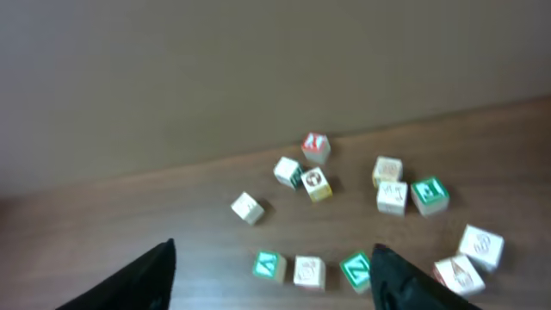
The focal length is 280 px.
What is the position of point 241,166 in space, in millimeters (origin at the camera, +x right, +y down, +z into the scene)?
(-53, 21, 481)

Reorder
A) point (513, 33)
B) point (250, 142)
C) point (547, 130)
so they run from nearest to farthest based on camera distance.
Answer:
1. point (513, 33)
2. point (547, 130)
3. point (250, 142)

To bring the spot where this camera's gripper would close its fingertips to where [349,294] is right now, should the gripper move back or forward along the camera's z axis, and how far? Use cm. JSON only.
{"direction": "forward", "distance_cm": 22.1}

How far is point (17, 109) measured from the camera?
0.435 meters

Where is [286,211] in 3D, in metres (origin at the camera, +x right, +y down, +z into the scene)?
(0.020, 0.082, 0.403)

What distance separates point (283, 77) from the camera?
36.3cm

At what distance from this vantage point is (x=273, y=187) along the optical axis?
1.426 ft

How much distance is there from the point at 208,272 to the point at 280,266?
0.385 ft

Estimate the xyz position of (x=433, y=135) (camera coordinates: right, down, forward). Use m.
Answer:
(0.222, -0.026, 0.384)

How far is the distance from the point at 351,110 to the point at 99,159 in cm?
48.1

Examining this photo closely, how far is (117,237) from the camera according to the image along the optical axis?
49.8cm

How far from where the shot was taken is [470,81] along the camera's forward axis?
35.1 centimetres

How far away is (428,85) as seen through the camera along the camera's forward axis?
360 mm

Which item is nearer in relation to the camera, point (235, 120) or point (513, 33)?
point (513, 33)

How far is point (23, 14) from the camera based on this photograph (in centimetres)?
30.5

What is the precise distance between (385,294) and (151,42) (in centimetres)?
35.0

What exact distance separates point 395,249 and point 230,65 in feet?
0.978

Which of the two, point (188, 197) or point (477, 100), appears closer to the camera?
point (477, 100)

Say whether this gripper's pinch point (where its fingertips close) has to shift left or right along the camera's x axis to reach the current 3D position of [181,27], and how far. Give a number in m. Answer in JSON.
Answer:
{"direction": "left", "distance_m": 0.102}

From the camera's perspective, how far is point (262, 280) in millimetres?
361

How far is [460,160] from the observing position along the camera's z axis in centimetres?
35.2

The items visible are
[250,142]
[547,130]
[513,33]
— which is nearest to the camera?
[513,33]

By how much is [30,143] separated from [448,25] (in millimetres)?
678

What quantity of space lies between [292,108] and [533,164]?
29.7cm

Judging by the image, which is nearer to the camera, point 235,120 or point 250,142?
point 235,120

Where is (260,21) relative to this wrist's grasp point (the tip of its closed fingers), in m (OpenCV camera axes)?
(-0.013, -0.180, 0.207)

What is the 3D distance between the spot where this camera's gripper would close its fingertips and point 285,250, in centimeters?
29.3
